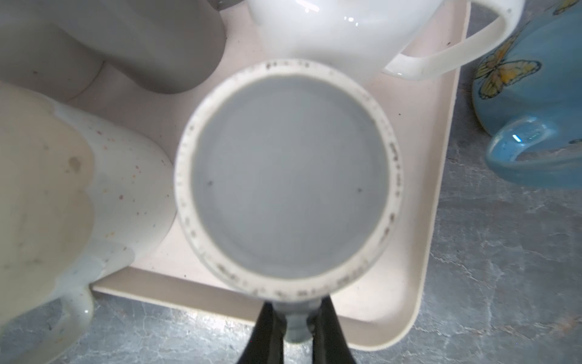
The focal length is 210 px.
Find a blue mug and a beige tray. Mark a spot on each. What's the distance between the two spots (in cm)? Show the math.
Blue mug: pixel (528, 77), depth ~ 12.1 cm
Beige tray: pixel (168, 279), depth ~ 14.2 cm
Offset across the image ~ 25.7 cm
Depth offset = 14.2 - 12.1 = 2.1 cm
Straight-line distance = sqrt(offset across the image**2 + depth offset**2) = sqrt(25.7**2 + 2.1**2) = 25.8 cm
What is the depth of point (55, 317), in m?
0.138
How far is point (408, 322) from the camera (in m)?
0.137
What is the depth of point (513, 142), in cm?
13.3
